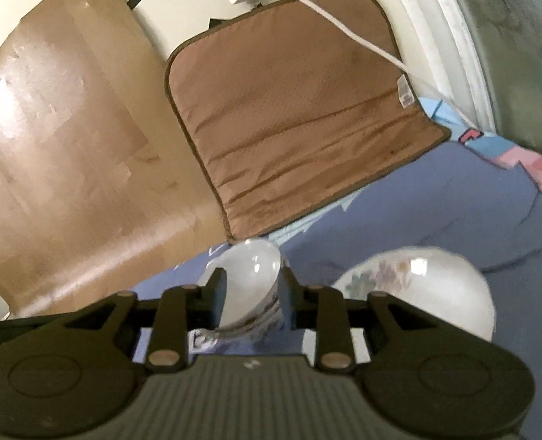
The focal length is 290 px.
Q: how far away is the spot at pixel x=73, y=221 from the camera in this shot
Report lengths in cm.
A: about 47.4 cm
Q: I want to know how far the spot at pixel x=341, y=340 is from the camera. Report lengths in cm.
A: about 6.7 cm
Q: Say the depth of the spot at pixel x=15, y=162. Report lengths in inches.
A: about 15.8 in
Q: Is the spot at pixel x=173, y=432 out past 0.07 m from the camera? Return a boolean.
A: false
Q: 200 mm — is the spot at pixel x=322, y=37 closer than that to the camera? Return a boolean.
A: false
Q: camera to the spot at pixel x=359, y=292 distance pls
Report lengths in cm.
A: about 19.2 cm
